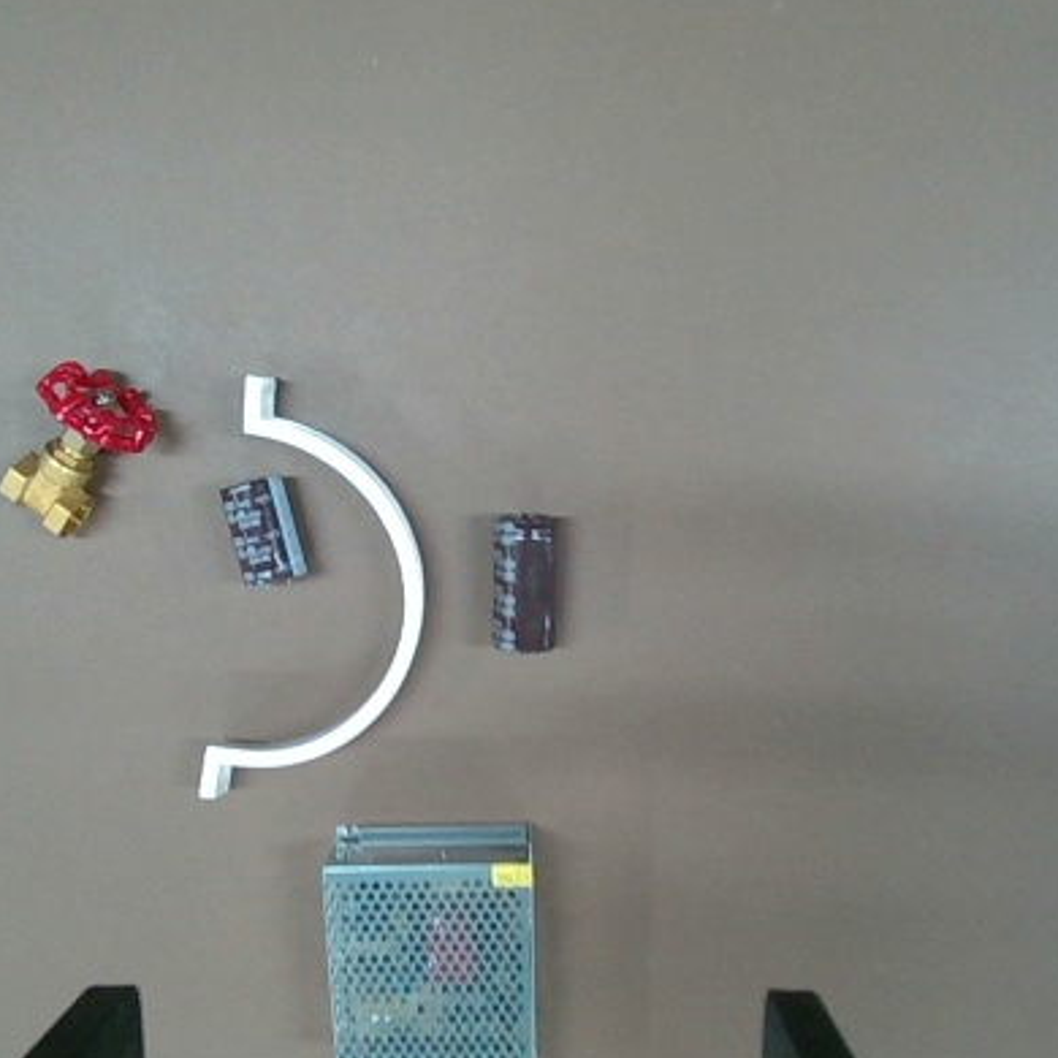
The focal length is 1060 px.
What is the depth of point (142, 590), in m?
0.503
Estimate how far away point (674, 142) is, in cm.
46.1
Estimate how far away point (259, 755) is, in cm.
49.4
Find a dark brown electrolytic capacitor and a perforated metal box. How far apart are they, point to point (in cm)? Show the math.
Dark brown electrolytic capacitor: pixel (524, 541), depth ≈ 47.0 cm
Perforated metal box: pixel (429, 907), depth ≈ 49.5 cm
Difference in the image plane ≈ 17.5 cm
Depth difference = 49.5 - 47.0 = 2.5 cm
Straight-line distance = √(difference in the image plane² + depth difference²) = √(17.5² + 2.5²) = 17.7 cm
